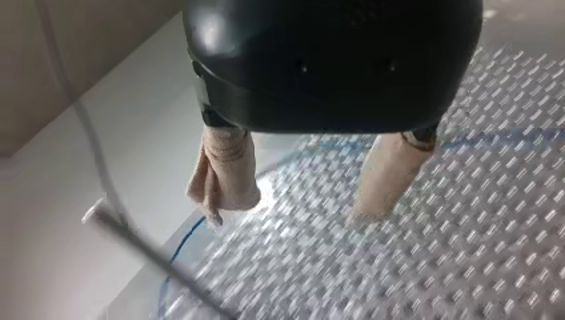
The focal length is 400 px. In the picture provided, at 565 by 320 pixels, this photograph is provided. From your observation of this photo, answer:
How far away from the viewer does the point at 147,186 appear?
1526 mm

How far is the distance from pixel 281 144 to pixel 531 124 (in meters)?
0.235

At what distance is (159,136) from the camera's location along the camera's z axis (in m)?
1.726

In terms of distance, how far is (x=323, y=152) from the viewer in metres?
0.410

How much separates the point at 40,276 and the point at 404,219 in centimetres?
148.8

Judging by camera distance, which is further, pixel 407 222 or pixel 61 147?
pixel 61 147

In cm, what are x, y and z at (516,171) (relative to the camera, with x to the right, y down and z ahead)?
(18.4, -0.1, 32.6)

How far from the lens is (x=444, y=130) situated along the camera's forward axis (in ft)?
1.245

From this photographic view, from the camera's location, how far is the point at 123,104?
2.021 meters

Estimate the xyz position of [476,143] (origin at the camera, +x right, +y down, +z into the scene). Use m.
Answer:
(0.166, -0.026, 0.358)

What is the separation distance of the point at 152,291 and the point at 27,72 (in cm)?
219.0

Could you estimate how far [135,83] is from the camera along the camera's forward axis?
2.135 metres

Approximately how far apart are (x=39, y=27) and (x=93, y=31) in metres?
0.283

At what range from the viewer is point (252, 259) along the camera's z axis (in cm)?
35.3

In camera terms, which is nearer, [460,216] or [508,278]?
[508,278]

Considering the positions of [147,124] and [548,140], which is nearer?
[548,140]

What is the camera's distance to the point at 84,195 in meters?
1.659

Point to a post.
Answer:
[143, 243]
